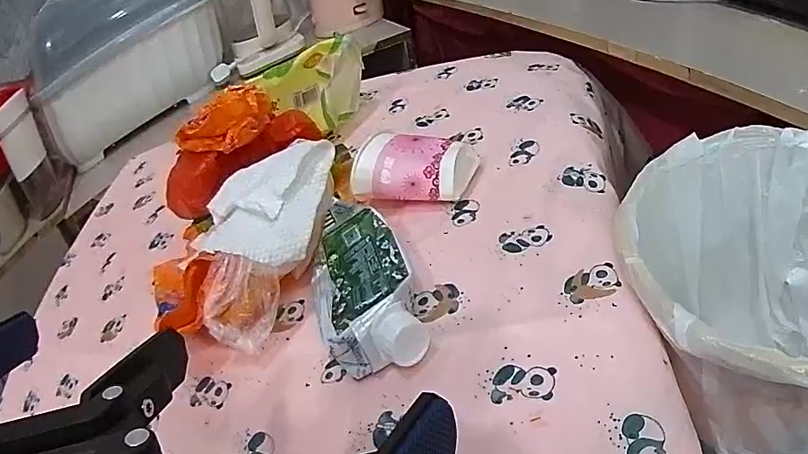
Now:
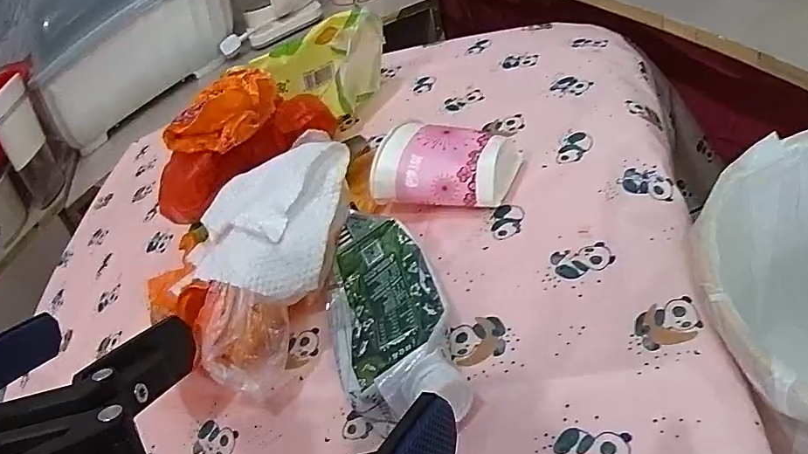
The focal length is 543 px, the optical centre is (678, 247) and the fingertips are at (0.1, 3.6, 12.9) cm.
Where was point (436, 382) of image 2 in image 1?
[399, 324]
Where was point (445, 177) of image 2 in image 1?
[414, 175]
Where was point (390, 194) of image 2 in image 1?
[367, 190]
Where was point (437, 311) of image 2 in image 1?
[403, 275]
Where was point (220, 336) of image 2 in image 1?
[220, 297]
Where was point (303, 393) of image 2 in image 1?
[289, 349]
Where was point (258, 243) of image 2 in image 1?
[257, 220]
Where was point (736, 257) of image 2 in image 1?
[662, 241]
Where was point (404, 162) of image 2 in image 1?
[380, 163]
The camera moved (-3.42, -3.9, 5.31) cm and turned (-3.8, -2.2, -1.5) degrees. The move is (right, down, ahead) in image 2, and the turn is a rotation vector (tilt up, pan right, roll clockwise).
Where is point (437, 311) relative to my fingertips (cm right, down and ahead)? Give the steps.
In image 1: (403, 275)
Lens distortion: noticeable, but triangulation still works here
Without the rotation = (403, 275) rotated by (3.8, 2.2, 1.5) degrees = (429, 232)
Disparity in y = 232 - 311 = -79 px
Pixels from centre = 232 - 247 = -15 px
Depth = (focal length * move down - pixels from centre * move ahead) / disparity = (543 * (-3.9) - (-15) * 5.31) / (-79) = (-2117.7 - (-79.65)) / (-79) = -2038.05 / (-79) = 25.8 cm
Right of the camera ≈ -12.4 cm
Down from the camera ≈ 3.3 cm
From the fingertips = (right, down, depth) - fingertips = (-12.4, 3.3, 25.8) - (0.1, 3.6, 12.9) = (-12.5, -0.3, 12.9) cm
Is that point where the fingertips would close? no
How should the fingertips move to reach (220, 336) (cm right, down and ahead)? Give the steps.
In image 1: (220, 297)
Lens distortion: too large to triangulate
Depth by eye ≈ 20.2 cm
Right of the camera ≈ -23.6 cm
Down from the camera ≈ 4.6 cm
From the fingertips = (right, down, depth) - fingertips = (-23.6, 4.6, 20.2) - (0.1, 3.6, 12.9) = (-23.7, 1.0, 7.3) cm
Is that point where the fingertips would close? no
